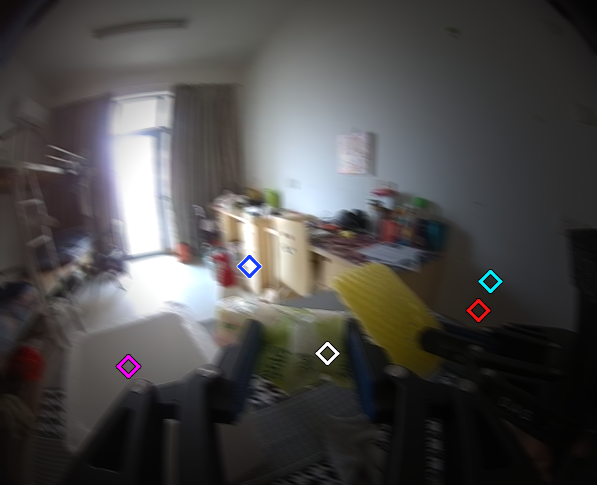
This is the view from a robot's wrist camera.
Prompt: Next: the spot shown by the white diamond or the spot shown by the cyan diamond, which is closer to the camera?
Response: spot shown by the white diamond

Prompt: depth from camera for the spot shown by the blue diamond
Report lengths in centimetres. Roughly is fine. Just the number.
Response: 215

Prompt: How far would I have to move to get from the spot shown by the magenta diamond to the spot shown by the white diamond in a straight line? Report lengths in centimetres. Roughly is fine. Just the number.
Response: 28

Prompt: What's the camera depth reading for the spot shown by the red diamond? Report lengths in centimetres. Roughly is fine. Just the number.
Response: 94

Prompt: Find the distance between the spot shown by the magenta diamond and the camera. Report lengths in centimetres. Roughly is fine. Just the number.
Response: 22

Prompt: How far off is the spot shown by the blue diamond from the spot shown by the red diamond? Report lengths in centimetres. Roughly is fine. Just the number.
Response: 183

